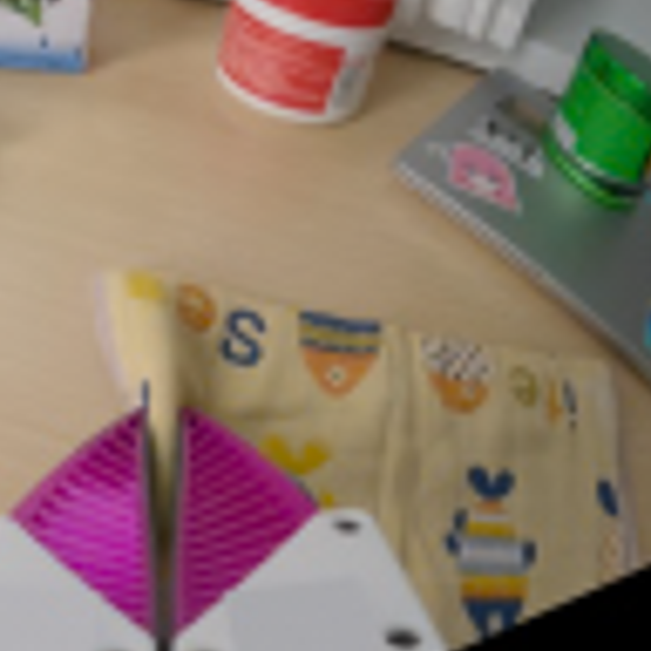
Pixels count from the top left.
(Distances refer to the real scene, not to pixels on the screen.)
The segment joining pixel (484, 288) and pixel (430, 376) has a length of 80 mm.
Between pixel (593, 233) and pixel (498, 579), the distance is 221 mm.
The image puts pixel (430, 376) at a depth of 242 mm.
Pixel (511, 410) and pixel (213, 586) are 185 mm apart.
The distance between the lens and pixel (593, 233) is 339 mm.
